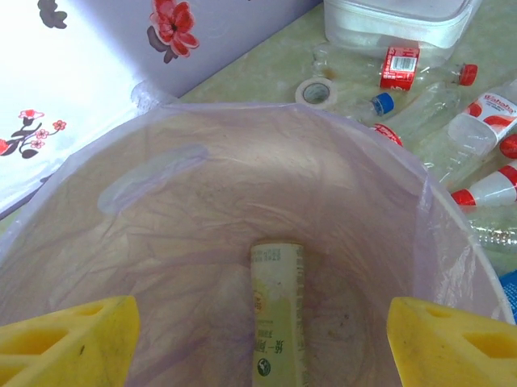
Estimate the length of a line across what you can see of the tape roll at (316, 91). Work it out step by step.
Physical size ≈ 6.5 cm
Edges: (295, 93), (336, 93)
Size in pixels = 336 - 295 = 41 px
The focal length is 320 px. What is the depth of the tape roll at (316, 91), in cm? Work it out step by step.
Distance = focal length * physical size / size in pixels = 320 * 6.5 / 41 = 50.7 cm
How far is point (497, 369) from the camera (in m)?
0.057
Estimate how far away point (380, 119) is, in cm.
47.4
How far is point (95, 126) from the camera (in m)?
0.582
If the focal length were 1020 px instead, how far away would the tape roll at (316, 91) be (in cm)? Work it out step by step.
Distance = focal length * physical size / size in pixels = 1020 * 6.5 / 41 = 161.7 cm
